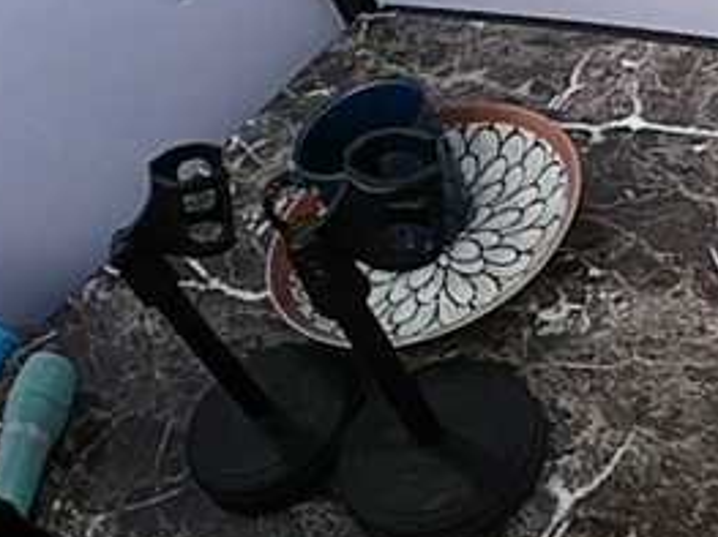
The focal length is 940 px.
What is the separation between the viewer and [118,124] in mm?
797

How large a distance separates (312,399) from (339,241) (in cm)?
17.3

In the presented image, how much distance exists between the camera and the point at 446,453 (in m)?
0.460

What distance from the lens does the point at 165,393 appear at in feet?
2.004

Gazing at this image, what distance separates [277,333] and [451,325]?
14.9 centimetres

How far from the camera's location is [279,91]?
90.3 cm

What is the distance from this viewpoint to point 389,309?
56.0 centimetres

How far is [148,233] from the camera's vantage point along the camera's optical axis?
0.439 m

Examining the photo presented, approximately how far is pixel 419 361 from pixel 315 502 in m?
0.101

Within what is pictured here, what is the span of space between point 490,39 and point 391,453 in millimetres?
396

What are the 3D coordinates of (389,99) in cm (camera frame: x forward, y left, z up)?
(57.7, -1.9, 10.5)

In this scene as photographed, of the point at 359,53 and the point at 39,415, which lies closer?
the point at 39,415

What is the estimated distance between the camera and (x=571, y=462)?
1.452 ft

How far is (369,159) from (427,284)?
0.205m

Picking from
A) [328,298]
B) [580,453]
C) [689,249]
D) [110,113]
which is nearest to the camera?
[328,298]

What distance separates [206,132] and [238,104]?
1.70 inches

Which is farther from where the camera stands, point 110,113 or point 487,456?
point 110,113

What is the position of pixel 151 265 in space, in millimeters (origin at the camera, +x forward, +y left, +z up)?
(449, 101, 1)

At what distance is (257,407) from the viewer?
526mm

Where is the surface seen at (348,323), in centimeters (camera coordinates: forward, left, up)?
(40.2, 0.5, -2.3)

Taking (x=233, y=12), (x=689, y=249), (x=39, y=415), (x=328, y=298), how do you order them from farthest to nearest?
(x=233, y=12) → (x=39, y=415) → (x=689, y=249) → (x=328, y=298)

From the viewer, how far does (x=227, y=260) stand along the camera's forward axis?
69.0 cm

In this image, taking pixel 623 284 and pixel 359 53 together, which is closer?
pixel 623 284
